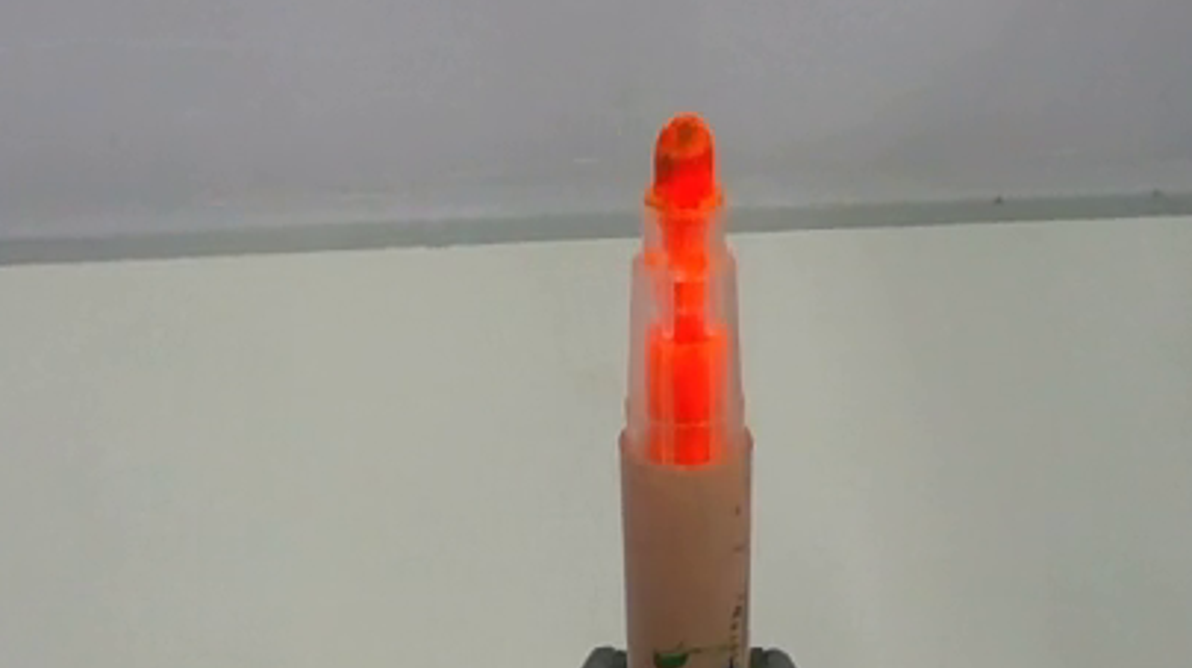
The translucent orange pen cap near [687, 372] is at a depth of 3.8 inches.
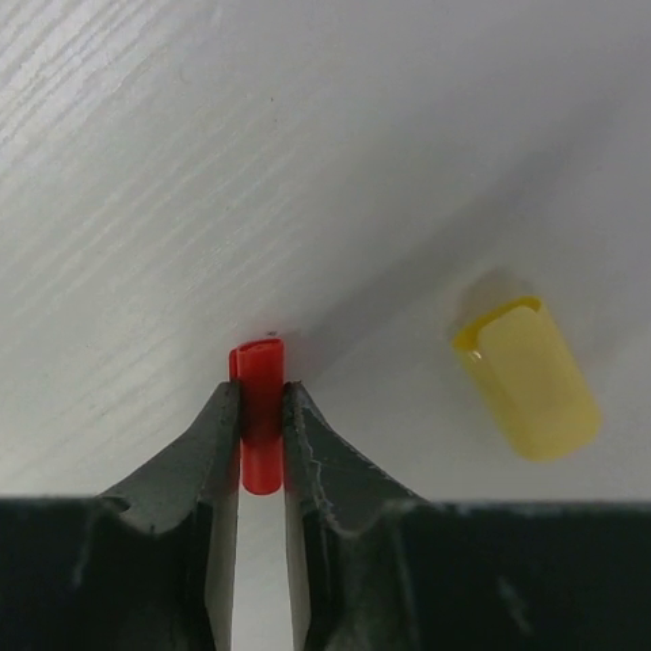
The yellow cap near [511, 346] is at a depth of 5.2 inches.
